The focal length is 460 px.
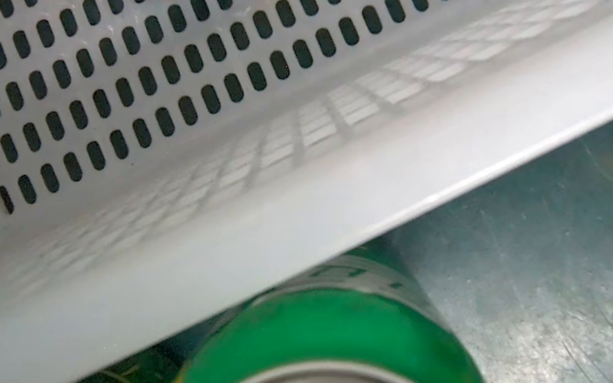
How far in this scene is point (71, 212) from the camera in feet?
0.587

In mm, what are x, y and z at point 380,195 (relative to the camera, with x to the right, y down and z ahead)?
(12, 1, 72)

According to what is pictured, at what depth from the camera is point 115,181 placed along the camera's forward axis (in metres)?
0.178

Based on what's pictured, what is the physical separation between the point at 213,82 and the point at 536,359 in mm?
156

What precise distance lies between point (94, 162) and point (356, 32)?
4.23 inches

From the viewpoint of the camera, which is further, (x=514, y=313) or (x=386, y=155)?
(x=514, y=313)

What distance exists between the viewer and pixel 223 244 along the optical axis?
0.076 metres

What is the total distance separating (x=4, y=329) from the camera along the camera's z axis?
8.1 cm

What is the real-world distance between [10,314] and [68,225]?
0.094 m

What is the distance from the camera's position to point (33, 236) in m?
0.180

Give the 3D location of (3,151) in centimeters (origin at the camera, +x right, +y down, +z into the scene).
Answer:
(-11.1, -1.4, 18.1)

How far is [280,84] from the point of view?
0.560 ft

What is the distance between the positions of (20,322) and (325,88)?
0.384 ft

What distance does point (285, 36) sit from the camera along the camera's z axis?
0.558 ft

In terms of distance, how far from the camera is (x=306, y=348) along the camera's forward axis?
0.076 metres

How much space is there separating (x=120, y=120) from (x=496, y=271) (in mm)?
150

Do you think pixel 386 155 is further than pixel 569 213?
No

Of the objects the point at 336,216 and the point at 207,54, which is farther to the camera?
the point at 207,54

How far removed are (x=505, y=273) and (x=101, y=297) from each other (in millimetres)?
143

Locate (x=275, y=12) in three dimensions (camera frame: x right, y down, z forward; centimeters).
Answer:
(-1.1, -6.2, 17.0)

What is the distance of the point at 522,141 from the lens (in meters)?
0.070
